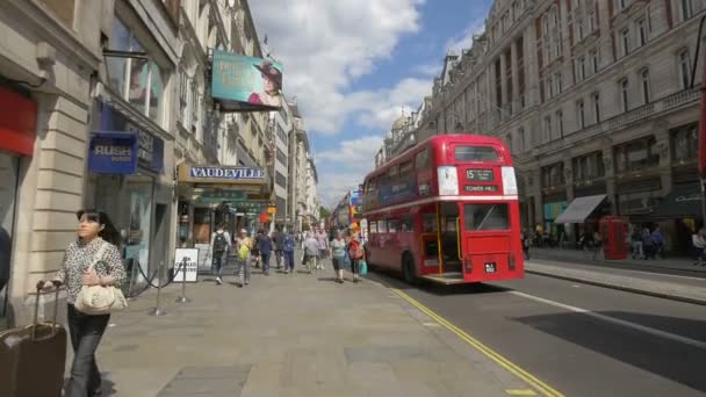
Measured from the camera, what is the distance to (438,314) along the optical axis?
371 inches

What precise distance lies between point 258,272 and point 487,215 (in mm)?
10402

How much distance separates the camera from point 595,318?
8.52 metres

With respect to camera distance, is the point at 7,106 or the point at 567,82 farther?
the point at 567,82

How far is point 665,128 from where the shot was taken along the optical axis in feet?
83.0

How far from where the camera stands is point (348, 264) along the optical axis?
23.1m

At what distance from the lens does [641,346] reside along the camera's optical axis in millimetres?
6516

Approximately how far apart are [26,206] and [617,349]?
941 cm

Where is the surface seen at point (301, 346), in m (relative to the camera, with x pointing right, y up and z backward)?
(-0.74, -2.12, -6.44)

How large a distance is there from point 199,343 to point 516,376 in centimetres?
444

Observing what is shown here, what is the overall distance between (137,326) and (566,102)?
118ft

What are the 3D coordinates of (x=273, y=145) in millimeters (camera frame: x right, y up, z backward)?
(-9099, 6044, -51344)

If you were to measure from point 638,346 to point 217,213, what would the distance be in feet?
71.8

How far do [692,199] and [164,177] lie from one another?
24470 mm

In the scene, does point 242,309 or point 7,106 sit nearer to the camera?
point 7,106

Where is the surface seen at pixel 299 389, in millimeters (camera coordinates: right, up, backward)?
(-567, -2005, -4711)

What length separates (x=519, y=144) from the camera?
4362 centimetres

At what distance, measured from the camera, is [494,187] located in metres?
11.9

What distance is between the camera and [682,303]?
10000mm

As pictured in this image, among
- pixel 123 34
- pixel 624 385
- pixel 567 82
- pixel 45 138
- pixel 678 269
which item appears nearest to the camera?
pixel 624 385

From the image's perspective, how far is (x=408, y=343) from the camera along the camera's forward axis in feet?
21.7

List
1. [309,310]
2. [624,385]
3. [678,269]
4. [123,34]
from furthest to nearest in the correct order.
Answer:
[678,269], [123,34], [309,310], [624,385]

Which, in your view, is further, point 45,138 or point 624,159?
point 624,159
